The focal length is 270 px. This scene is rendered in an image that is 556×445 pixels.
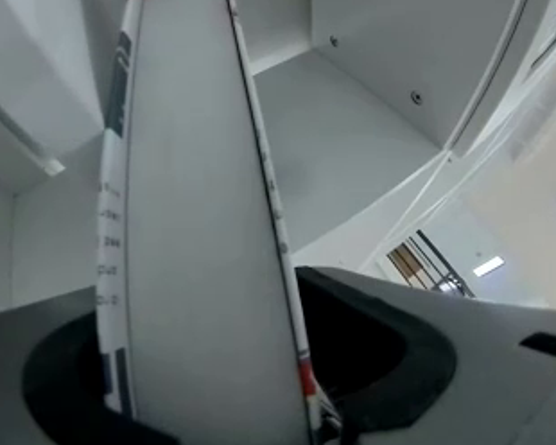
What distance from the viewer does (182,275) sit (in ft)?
0.212

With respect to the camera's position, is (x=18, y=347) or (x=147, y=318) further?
(x=147, y=318)

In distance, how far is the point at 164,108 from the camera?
0.072m

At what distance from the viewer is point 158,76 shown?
0.242 ft

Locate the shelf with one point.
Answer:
(377, 6)

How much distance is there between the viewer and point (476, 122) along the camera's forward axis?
0.695 feet

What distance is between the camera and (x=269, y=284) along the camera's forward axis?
6.6 centimetres

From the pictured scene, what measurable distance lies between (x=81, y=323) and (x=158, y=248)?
2.7 cm

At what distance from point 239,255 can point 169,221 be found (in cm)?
2.0

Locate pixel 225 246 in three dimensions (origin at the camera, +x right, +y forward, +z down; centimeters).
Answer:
(-1.3, 6.7, 0.6)

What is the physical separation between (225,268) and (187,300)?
12 millimetres

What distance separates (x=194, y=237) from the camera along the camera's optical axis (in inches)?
2.62

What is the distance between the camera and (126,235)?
0.212 feet

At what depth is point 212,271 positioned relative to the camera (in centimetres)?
6.5

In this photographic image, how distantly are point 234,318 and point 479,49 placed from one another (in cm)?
24.6

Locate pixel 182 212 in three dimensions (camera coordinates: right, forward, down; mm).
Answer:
(-24, 67, -2)
